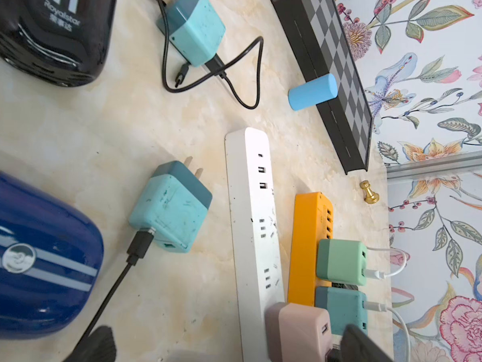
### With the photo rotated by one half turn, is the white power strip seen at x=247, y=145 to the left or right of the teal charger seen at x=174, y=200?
left

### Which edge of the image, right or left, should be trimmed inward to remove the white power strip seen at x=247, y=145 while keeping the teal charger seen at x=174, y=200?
right

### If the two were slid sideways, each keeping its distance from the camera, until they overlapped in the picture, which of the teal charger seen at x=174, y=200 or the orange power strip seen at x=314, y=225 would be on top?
the teal charger

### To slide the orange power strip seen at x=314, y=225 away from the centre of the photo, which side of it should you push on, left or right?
left

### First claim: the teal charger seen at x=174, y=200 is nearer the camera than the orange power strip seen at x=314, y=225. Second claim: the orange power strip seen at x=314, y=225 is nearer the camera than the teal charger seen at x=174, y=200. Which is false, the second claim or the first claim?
the second claim

